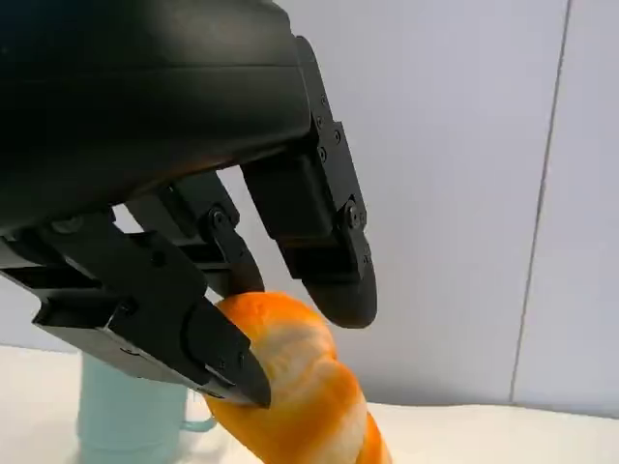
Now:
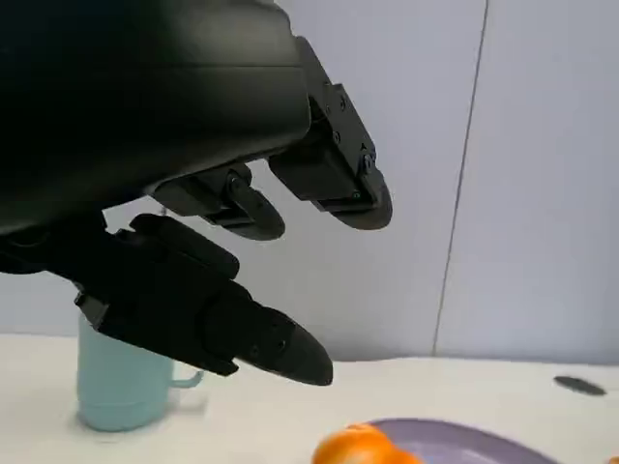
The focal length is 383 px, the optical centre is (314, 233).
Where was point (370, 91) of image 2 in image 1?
[429, 92]
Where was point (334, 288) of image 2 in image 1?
[388, 318]
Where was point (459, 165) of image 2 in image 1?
[541, 174]
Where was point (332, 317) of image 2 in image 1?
[386, 352]
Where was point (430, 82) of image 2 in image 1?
[501, 78]
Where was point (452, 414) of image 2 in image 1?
out of view
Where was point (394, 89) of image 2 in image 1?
[457, 88]
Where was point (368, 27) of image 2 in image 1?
[424, 21]
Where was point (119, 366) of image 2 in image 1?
[122, 403]
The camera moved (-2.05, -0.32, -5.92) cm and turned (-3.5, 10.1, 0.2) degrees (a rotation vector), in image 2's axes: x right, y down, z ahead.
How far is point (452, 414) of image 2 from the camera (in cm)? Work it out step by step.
Match in image 1: out of view, so can't triangulate
Depth by eye ≈ 39.1 cm
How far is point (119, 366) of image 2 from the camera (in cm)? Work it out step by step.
Match in image 1: (122, 403)
Lens distortion: small
With the camera's turn undone = (122, 403) rotated by (3.5, -10.1, -0.2) degrees = (36, 394)
Disparity in x = 36 - 119 = -83 px
Pixels from centre = 36 - 314 = -278 px
Depth = (focal length × move right - pixels from centre × move ahead) / disparity = (383 × (-2.05) - (-278) × (-5.92)) / (-83) = (-785.15 - 1645.76) / (-83) = -2430.91 / (-83) = 29.3 cm
